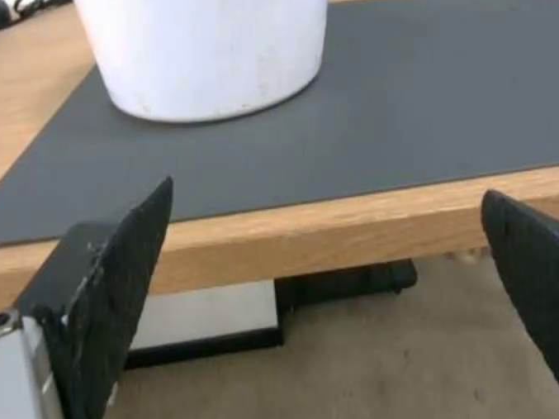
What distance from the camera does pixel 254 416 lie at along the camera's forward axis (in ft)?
3.39

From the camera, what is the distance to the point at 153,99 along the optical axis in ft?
0.97

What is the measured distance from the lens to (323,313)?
1247 millimetres

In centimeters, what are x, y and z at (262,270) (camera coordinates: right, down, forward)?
(-0.9, 2.5, 22.5)

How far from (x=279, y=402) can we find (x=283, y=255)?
0.91 m

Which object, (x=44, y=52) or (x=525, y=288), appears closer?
(x=525, y=288)

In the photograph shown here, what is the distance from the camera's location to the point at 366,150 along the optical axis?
0.846ft

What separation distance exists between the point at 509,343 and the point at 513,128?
103.3cm

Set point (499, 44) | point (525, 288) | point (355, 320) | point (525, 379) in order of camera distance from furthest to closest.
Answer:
point (355, 320)
point (525, 379)
point (499, 44)
point (525, 288)

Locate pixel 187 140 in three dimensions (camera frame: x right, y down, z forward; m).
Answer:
(-0.065, -0.037, 0.292)

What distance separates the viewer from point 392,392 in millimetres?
1033

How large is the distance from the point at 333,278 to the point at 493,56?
960 millimetres

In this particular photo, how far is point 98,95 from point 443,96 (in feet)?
0.98

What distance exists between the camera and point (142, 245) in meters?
0.11

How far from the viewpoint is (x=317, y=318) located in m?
1.23

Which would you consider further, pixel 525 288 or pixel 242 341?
pixel 242 341

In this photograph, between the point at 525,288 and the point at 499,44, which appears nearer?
the point at 525,288

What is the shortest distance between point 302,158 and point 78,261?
182 mm

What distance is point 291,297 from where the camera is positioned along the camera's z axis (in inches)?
48.90

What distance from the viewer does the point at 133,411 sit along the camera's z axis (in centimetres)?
108.3

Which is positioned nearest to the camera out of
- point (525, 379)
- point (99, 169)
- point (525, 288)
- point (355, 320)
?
point (525, 288)

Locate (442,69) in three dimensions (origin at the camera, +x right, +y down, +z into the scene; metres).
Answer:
(0.138, -0.089, 0.337)

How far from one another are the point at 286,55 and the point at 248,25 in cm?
4.1
